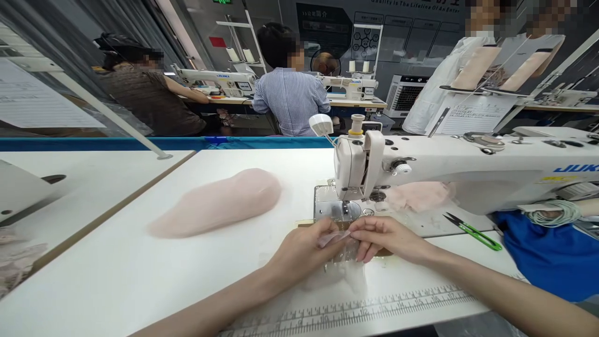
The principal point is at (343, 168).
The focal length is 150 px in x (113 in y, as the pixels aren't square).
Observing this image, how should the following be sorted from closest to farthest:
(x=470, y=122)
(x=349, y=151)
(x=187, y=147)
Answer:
(x=349, y=151), (x=470, y=122), (x=187, y=147)

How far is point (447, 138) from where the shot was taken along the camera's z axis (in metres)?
0.221

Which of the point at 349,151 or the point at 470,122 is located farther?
the point at 470,122

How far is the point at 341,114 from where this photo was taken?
4.712ft

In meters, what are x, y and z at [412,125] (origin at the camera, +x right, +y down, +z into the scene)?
(0.640, -0.525, 1.377)

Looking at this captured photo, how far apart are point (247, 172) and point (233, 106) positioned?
5.194 feet

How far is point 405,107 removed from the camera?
2.208 m

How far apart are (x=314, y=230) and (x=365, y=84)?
5.001 ft

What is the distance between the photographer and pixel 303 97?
34.60 inches

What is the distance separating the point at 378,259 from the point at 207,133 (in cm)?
181.0

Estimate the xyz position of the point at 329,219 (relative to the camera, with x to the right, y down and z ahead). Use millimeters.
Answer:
(-22, 101, 227)

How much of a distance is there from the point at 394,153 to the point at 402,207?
0.741 ft

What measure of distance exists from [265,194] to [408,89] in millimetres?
2454

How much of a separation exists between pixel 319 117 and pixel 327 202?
0.247m

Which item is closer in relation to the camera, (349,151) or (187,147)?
(349,151)

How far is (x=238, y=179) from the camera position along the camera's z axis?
0.972ft

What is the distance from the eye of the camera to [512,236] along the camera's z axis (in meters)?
0.287

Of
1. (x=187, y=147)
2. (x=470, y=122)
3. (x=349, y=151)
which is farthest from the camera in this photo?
(x=187, y=147)

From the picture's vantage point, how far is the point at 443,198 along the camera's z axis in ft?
1.172

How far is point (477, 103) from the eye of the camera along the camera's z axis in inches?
16.88

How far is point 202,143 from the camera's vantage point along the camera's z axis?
1.921 feet

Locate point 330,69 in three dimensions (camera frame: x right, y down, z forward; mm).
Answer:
(-165, -1646, 1862)
